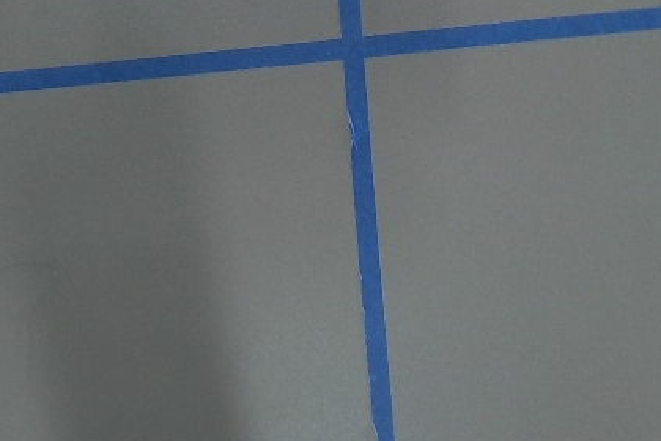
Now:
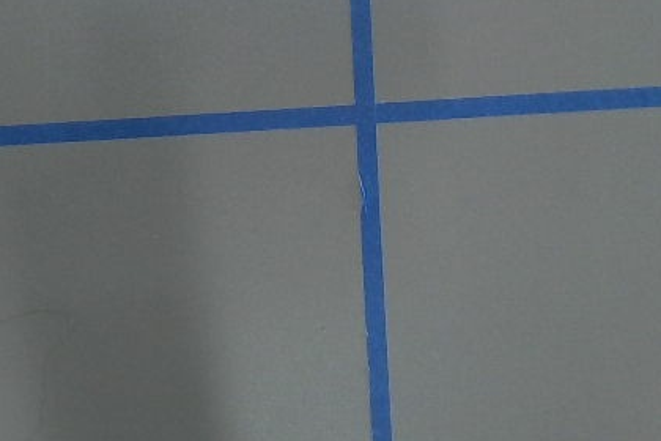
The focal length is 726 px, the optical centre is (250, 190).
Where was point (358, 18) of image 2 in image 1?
out of view
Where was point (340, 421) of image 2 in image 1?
[336, 367]
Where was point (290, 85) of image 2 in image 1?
[273, 21]
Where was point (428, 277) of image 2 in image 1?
[424, 217]
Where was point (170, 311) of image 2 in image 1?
[158, 259]
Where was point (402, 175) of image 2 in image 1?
[393, 111]
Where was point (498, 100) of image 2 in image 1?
[492, 27]
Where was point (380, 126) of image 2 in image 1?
[368, 60]
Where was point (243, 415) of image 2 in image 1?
[236, 363]
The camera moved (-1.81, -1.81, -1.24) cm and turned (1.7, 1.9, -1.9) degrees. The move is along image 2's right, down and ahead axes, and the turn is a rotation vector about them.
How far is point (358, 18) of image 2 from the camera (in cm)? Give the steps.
Match in image 1: out of view, so can't triangulate
Depth by eye ≈ 36.3 cm
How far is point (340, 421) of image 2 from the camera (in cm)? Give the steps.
Match in image 1: (336, 367)
Lens distortion: small
Corrected for the turn = (336, 367) rotated by (-1.7, -1.9, 1.9) degrees = (306, 392)
Shift in x = 306 - 340 = -34 px
Pixels from centre = 306 - 250 = 56 px
Depth = (focal length × move right - pixels from centre × move ahead) / shift = (726 × (-1.81) - 56 × (-1.24)) / (-34) = (-1314.06 - (-69.44)) / (-34) = -1244.62 / (-34) = 36.6 cm
